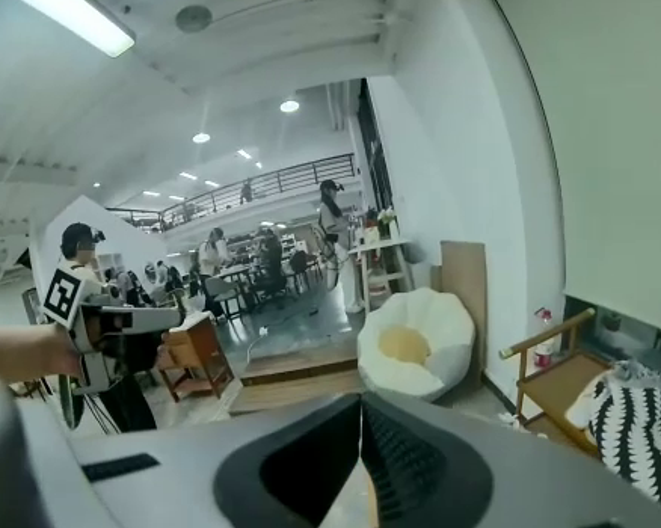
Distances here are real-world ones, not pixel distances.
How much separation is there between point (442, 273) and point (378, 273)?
2.260 ft

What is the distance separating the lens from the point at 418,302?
1700 millimetres

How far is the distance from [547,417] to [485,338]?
767 millimetres

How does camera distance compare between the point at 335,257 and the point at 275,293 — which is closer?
the point at 335,257

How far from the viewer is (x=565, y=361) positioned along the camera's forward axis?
48.4 cm

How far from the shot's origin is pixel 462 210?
130.3 centimetres

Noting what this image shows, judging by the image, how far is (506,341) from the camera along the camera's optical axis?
3.258 ft

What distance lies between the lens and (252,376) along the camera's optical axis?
6.294ft

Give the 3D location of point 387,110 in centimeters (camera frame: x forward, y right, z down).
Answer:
(246.0, 62.1, -185.2)

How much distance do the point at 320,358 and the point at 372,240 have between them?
1.358 m

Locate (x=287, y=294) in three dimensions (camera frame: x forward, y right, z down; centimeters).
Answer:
(432.0, -82.0, 57.7)

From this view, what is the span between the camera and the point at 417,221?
7.628 feet

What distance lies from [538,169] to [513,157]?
13.2cm

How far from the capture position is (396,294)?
1.867 metres

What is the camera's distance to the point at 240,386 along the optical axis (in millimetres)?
2097

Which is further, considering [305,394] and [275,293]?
[275,293]

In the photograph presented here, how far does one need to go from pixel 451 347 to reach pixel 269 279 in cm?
321.7

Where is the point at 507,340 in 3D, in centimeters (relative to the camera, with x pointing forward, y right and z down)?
(97.6, 95.7, 40.2)

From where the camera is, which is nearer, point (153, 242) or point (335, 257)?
point (335, 257)

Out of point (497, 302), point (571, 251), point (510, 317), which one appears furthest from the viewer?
point (497, 302)

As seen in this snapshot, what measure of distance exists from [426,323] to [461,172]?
1092mm

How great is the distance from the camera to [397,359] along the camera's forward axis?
56.71 inches

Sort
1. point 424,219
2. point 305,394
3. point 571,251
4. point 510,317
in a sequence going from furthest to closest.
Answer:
point 424,219 → point 305,394 → point 510,317 → point 571,251
